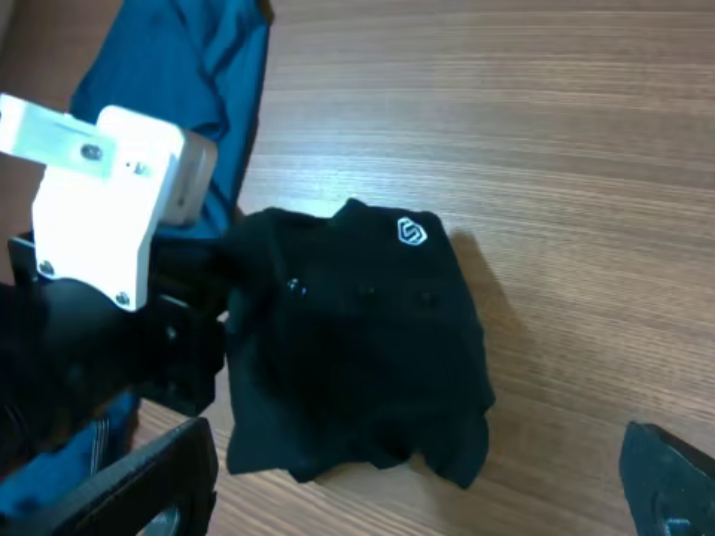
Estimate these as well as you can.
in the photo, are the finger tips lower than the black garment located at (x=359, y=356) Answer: Yes.
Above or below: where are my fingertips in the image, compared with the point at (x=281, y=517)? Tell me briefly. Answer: The fingertips appear above the point at (x=281, y=517) in the image.
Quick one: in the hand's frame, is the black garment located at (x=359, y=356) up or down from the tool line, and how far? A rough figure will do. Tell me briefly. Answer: The gripper should go 95 millimetres down.
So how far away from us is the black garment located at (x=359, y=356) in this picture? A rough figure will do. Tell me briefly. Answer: Roughly 284 millimetres.
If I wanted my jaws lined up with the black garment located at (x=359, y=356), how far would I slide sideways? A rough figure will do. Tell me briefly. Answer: 41 millimetres left or so.
